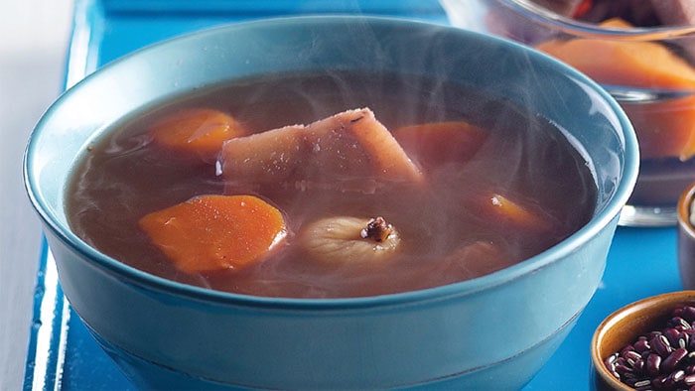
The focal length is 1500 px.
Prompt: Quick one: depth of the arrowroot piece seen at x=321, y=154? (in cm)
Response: Maybe 43.0 centimetres.

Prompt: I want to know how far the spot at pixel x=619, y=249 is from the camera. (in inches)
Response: Looks like 19.3 inches.

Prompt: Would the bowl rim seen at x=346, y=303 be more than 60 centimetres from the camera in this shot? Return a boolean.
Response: false

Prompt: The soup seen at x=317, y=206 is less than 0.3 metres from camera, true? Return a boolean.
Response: false

